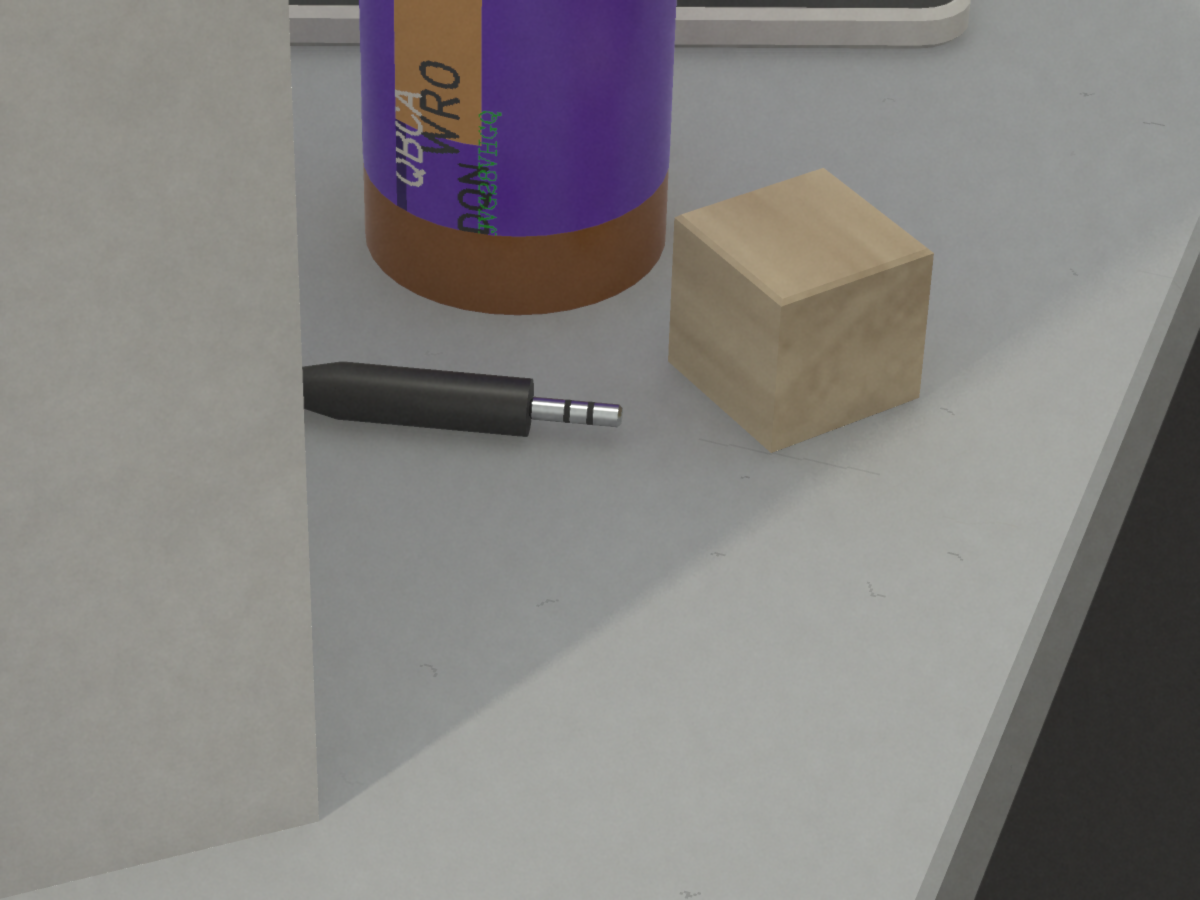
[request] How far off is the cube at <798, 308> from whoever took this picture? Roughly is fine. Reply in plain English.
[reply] The camera's distance to the cube at <798, 308> comes out to 0.48 m.
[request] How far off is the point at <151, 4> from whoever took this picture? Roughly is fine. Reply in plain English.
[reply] The camera's distance to the point at <151, 4> comes out to 0.35 m.
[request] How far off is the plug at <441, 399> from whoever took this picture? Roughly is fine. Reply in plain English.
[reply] The camera's distance to the plug at <441, 399> comes out to 0.49 m.
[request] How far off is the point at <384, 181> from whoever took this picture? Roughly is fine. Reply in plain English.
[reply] The camera's distance to the point at <384, 181> comes out to 0.52 m.
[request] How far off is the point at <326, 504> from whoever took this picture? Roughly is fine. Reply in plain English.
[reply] The camera's distance to the point at <326, 504> comes out to 0.48 m.
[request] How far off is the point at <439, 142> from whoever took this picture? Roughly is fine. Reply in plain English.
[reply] The camera's distance to the point at <439, 142> comes out to 0.50 m.
